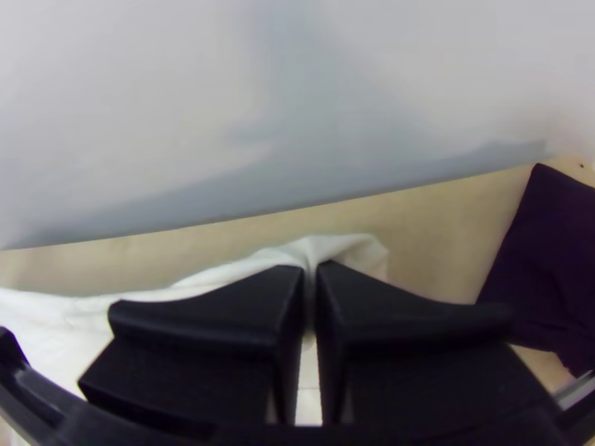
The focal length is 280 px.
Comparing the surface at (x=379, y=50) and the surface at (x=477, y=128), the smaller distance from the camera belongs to the surface at (x=379, y=50).
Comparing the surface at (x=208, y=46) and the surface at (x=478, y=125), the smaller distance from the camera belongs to the surface at (x=208, y=46).
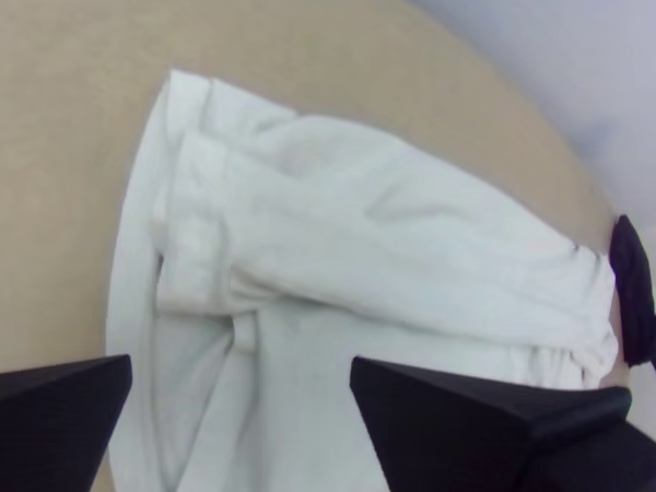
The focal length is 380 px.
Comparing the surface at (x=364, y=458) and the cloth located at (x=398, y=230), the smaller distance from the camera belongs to the surface at (x=364, y=458).
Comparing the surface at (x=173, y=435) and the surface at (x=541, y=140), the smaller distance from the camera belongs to the surface at (x=173, y=435).
